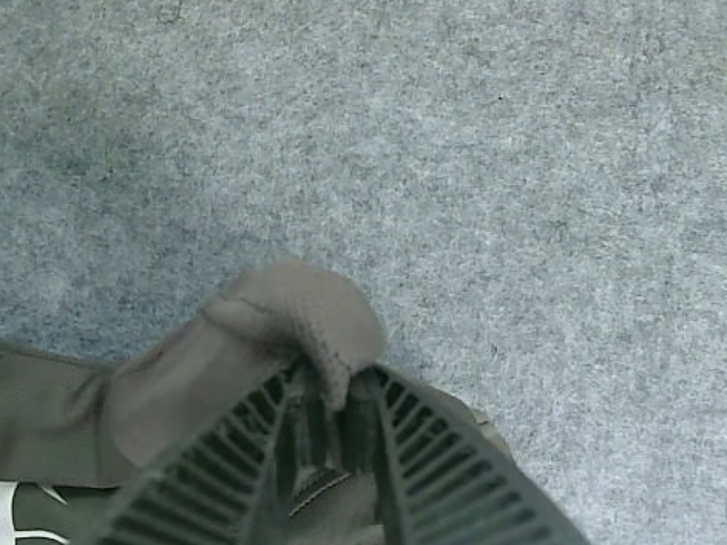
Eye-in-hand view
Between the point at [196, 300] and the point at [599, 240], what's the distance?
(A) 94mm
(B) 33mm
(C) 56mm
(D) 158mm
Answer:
D
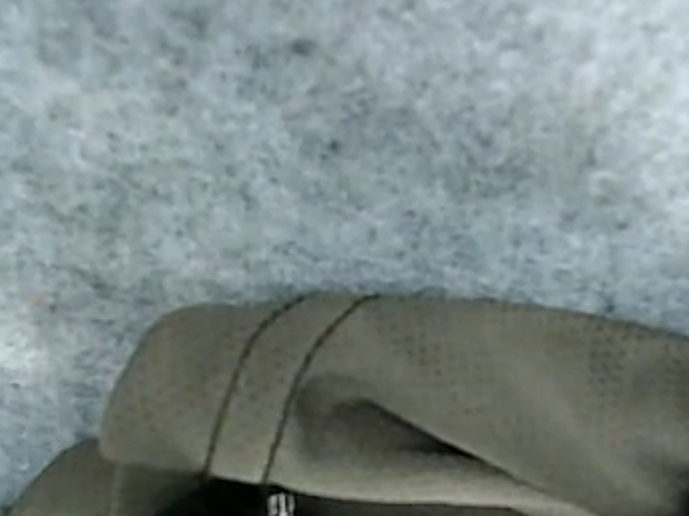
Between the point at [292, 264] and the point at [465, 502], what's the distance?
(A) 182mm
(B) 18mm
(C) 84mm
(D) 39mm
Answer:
D
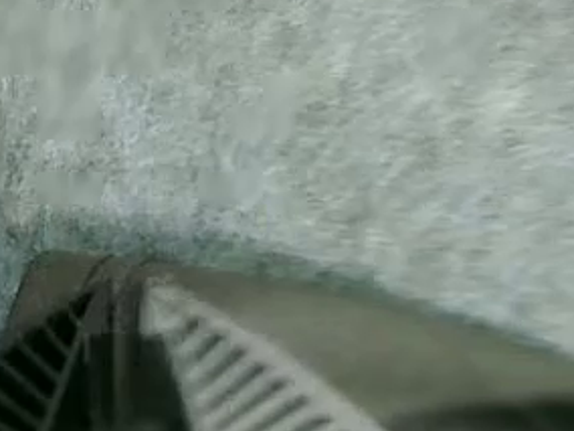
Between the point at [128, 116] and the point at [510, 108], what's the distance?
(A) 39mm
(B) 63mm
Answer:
B
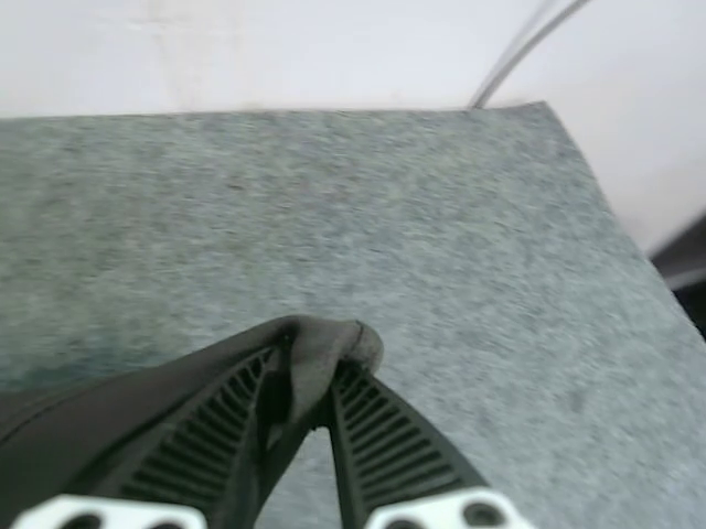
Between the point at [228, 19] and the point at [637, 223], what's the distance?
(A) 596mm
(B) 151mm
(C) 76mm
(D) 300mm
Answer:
A
